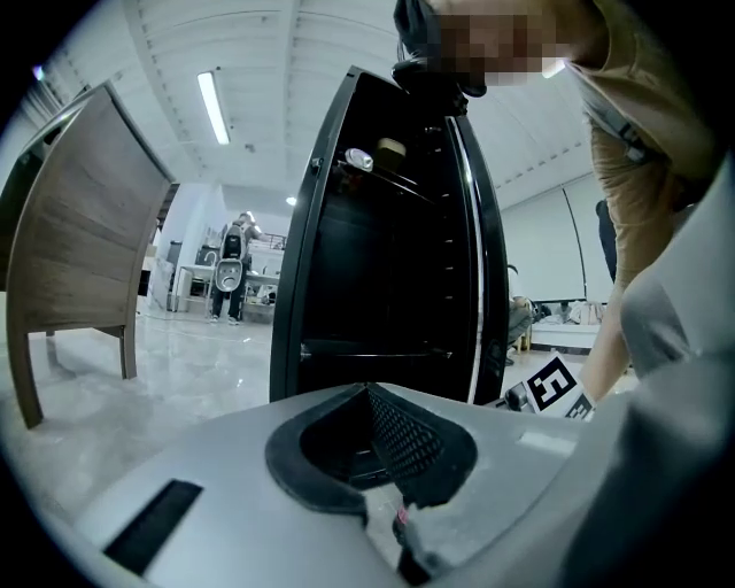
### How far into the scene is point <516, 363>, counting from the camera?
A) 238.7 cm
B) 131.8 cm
B) 131.8 cm

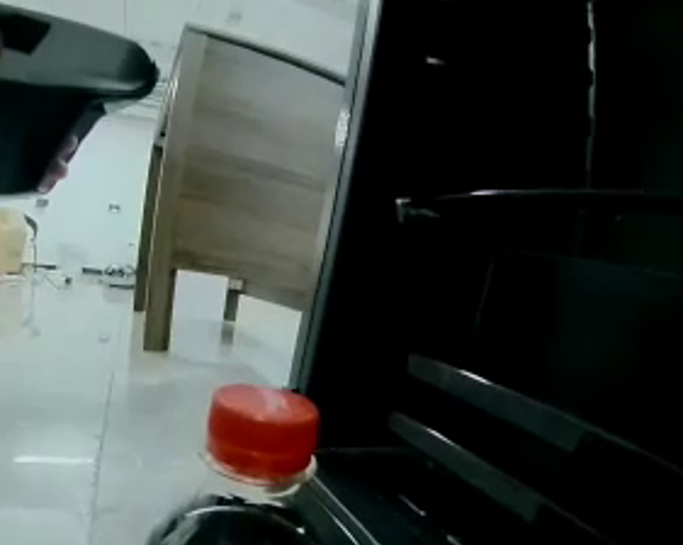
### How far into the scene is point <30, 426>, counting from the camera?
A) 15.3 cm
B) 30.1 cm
B) 30.1 cm

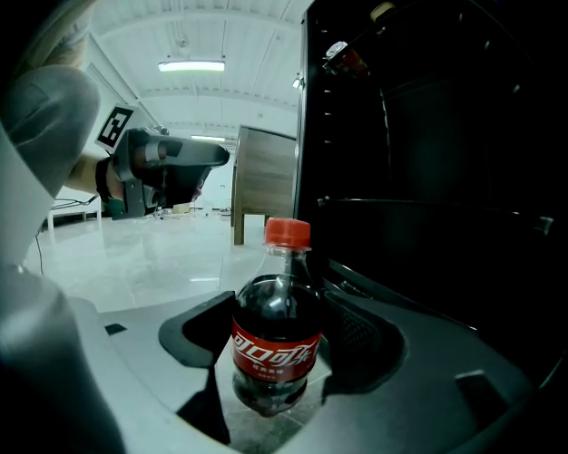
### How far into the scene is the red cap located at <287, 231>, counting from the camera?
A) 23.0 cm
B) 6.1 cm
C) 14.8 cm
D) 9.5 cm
D) 9.5 cm

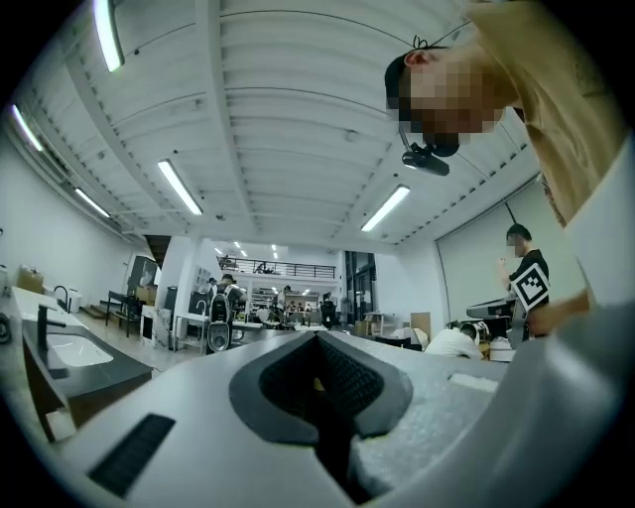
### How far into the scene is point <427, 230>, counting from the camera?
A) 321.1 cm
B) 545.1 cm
A) 321.1 cm

